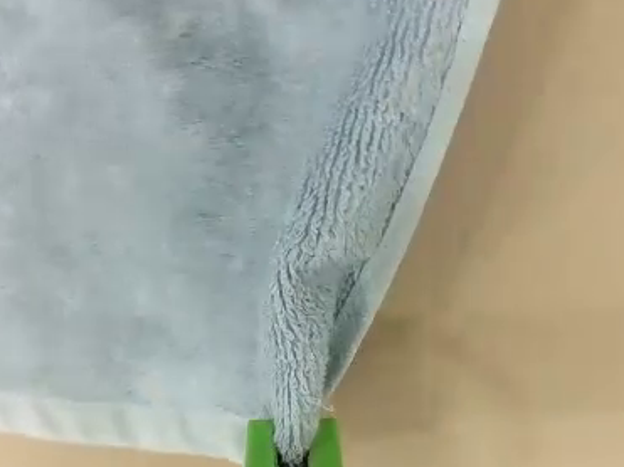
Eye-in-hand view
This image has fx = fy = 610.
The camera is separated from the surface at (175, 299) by 18 centimeters.
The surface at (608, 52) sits 14 centimeters from the camera.
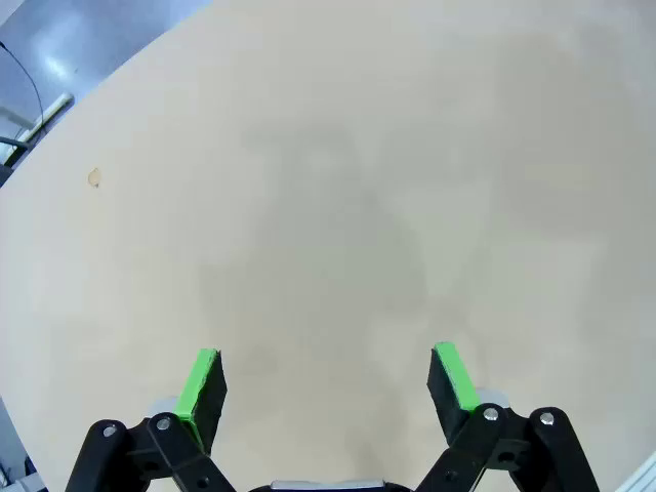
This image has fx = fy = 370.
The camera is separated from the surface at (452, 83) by 26 centimeters.
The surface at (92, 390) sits 26 centimeters from the camera.
